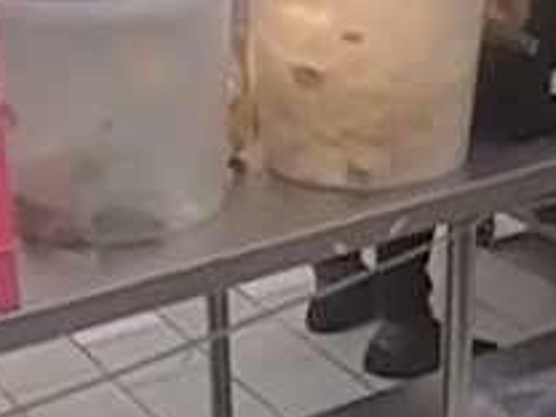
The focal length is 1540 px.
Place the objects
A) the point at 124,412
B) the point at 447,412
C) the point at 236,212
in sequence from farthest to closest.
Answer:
the point at 124,412 → the point at 447,412 → the point at 236,212

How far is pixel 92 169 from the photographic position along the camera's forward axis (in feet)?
5.27

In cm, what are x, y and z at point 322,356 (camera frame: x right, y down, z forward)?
(8.5, 28.5, 295.8)

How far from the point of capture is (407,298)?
8.872 feet

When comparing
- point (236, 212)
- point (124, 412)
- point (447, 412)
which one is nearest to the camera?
point (236, 212)

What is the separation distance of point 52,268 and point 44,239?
0.110 ft

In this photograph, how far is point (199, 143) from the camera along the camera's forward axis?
1.59m

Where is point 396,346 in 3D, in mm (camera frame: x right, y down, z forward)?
(216, 250, 2793)

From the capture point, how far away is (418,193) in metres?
1.56

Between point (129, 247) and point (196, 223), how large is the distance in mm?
72

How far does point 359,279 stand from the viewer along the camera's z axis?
9.267 feet

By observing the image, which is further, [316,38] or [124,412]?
[124,412]

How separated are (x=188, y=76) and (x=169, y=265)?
19.7 cm

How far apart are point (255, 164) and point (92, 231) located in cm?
26.6

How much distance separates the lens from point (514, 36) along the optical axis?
66.62 inches

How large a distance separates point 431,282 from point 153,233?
1117 mm

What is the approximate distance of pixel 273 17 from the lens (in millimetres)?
1679

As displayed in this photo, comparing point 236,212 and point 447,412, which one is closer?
point 236,212

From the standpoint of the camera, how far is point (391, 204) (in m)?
1.58

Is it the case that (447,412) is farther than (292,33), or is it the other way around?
(447,412)

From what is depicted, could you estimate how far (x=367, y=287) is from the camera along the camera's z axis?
2796 millimetres

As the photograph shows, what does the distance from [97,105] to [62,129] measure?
0.148ft

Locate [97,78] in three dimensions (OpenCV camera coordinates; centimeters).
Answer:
(-19.0, -13.6, 164.5)
